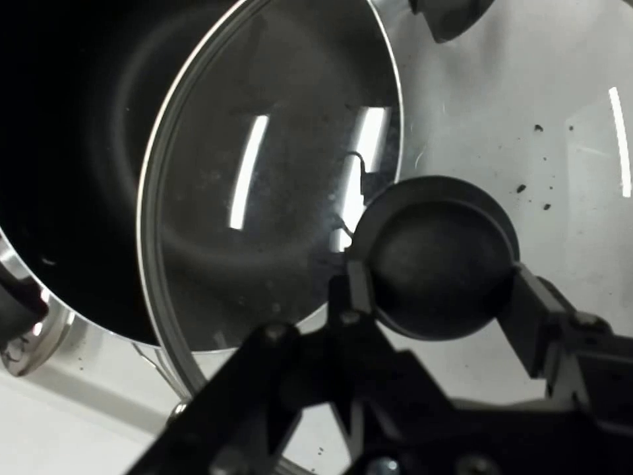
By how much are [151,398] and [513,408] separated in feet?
1.298

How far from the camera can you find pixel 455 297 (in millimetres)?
159

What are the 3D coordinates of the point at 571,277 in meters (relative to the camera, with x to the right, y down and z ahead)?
(0.185, 0.029, 0.342)

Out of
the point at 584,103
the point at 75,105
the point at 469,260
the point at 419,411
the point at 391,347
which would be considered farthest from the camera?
the point at 75,105

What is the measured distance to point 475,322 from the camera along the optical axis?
160mm

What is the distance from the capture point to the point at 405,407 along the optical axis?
0.289ft

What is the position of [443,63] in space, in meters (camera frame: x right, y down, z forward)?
(0.089, -0.121, 0.334)

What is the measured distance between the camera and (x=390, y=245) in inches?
6.44

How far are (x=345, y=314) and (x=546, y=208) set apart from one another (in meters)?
0.261

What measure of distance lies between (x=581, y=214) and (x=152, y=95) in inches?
12.94

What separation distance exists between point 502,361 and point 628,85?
0.214 m

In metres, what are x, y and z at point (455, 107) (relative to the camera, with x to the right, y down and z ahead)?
(0.098, -0.092, 0.337)

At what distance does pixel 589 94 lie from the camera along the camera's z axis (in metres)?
0.318

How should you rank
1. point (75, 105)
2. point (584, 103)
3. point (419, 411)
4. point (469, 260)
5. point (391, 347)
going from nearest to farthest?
1. point (419, 411)
2. point (391, 347)
3. point (469, 260)
4. point (584, 103)
5. point (75, 105)

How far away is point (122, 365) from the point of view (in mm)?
430

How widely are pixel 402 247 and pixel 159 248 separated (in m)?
0.117

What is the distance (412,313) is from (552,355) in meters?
0.047

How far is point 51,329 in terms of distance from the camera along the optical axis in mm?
369

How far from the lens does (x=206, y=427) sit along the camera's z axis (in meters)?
0.091

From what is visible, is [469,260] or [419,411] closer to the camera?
[419,411]

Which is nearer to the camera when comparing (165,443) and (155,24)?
(165,443)

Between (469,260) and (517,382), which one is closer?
(469,260)

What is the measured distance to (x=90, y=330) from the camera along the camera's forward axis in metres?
0.430
